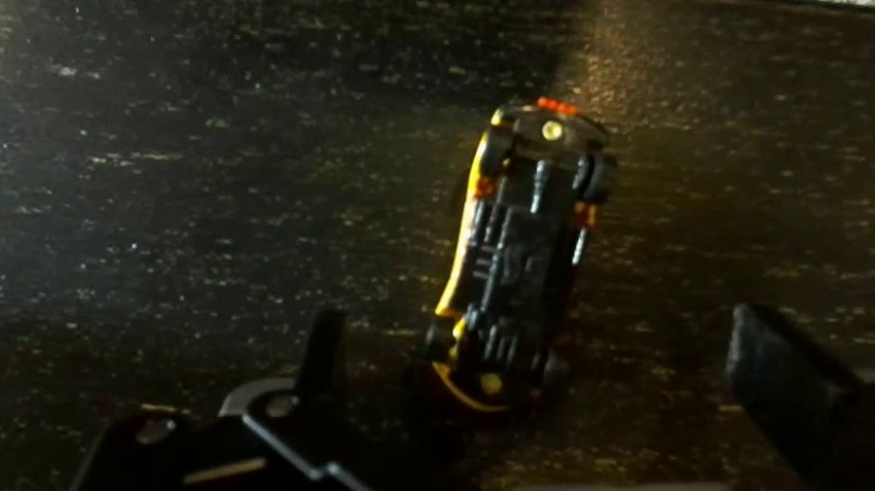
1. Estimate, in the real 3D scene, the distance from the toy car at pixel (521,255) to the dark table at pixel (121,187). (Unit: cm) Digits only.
9.9
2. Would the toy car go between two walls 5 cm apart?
yep
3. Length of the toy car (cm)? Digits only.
7.4
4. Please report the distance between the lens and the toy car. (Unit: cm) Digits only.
16.1
